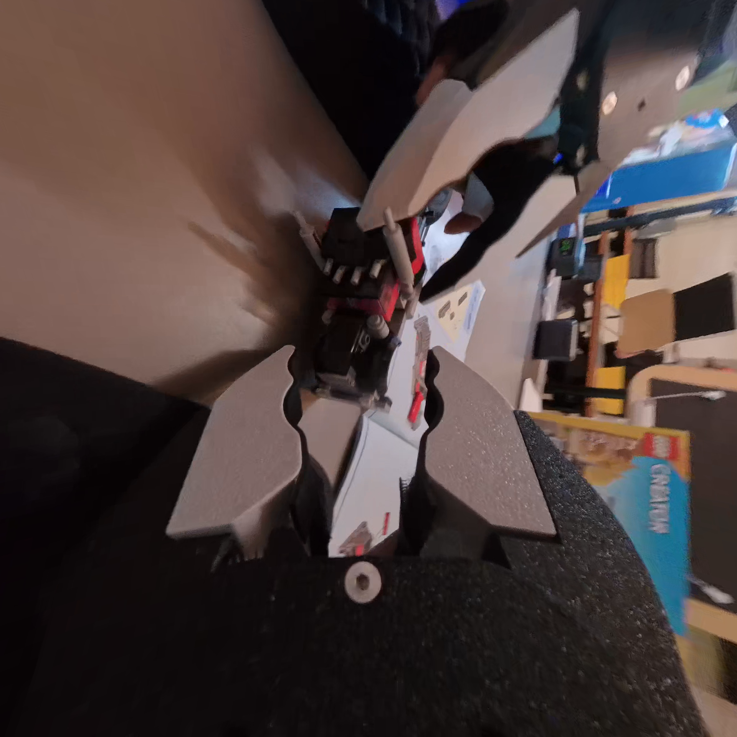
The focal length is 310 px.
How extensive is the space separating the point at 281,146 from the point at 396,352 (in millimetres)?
133

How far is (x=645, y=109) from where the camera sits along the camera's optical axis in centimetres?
13.3

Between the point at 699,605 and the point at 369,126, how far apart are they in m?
0.61

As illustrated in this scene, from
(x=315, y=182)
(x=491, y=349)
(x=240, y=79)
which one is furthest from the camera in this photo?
(x=491, y=349)

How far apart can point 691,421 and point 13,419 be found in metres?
0.65

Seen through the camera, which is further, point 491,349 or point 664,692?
point 491,349

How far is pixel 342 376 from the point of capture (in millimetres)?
127

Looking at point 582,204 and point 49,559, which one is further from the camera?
point 582,204

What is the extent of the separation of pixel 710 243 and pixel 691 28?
244.85 inches

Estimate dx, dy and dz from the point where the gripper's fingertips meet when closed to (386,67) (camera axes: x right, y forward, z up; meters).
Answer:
(0.011, 0.016, 0.148)

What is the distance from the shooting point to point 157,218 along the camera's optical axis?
0.10 metres

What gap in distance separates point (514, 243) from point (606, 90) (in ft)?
0.20

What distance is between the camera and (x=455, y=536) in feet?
0.21

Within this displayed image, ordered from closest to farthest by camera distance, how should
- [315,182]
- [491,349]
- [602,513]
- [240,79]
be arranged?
[602,513] → [240,79] → [315,182] → [491,349]

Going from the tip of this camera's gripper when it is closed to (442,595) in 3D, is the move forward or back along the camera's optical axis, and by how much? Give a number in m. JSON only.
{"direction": "back", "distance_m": 0.096}

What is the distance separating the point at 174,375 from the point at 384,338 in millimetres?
85

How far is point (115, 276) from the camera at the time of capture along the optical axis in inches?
3.79

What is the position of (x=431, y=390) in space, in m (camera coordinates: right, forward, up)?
(0.021, 0.104, -0.007)

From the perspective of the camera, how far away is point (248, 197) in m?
0.13

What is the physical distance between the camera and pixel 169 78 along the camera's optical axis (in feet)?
0.34

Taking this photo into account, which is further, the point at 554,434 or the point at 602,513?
the point at 554,434

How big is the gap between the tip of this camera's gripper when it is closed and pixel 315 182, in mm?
89

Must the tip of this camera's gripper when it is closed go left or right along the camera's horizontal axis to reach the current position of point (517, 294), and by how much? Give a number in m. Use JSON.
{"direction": "right", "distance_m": 0.229}

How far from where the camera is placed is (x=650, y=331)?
5.362ft

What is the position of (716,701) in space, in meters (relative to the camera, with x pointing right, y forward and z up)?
(3.844, 3.419, -3.682)

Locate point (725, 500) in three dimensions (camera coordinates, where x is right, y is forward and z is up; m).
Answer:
(0.457, 0.396, -0.169)

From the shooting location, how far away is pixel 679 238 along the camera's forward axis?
14.311 feet
